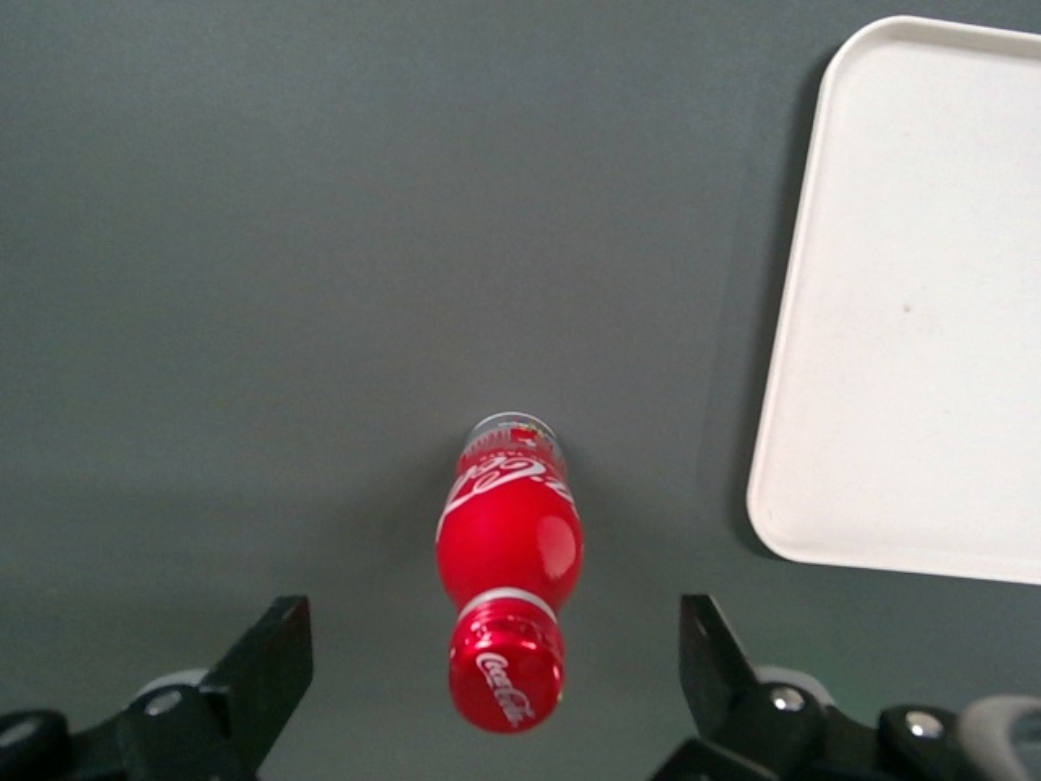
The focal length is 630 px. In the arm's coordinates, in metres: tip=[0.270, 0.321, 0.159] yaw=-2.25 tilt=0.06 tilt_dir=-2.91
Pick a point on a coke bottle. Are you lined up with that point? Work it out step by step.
Coke bottle: at (508, 527)
Spot straight below the gripper: (490, 552)
Offset right in the picture ≈ 0.005 m
Offset up in the picture ≈ 0.004 m
Picture right, in the arm's axes = (cos(yaw), sin(yaw)) = (cos(-2.25), sin(-2.25)) = (-0.628, -0.778)
Picture up, in the arm's axes = (-sin(yaw), cos(yaw)) = (0.778, -0.628)
Move = offset right · picture right + offset up · picture up = 0.005 · (-0.628, -0.778) + 0.004 · (0.778, -0.628) = (0.000, -0.006) m
Goal = tip + move = (0.270, 0.321) + (0.000, -0.006) = (0.270, 0.315) m
Length of the move = √(0.000² + (-0.006)²) = 0.006 m
Lined up (within 0.02 m)? 0.006 < 0.02, so yes
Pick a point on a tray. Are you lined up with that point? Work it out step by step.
Tray: at (898, 459)
Spot straight below the gripper: (490, 552)
Offset right in the picture ≈ 0.215 m
Offset up in the picture ≈ -0.017 m, ignoring height (the point only appears above the landing spot because of the viewpoint)
Picture right, in the arm's axes = (cos(yaw), sin(yaw)) = (cos(-2.25), sin(-2.25)) = (-0.628, -0.778)
Picture up, in the arm's axes = (-sin(yaw), cos(yaw)) = (0.778, -0.628)
Move = offset right · picture right + offset up · picture up = 0.215 · (-0.628, -0.778) + (-0.017) · (0.778, -0.628) = (-0.148, -0.157) m
Goal = tip + move = (0.270, 0.321) + (-0.148, -0.157) = (0.122, 0.164) m
Length of the move = √((-0.148)² + (-0.157)²) = 0.216 m
Lined up (within 0.02 m)? 0.216 ≥ 0.02, so no
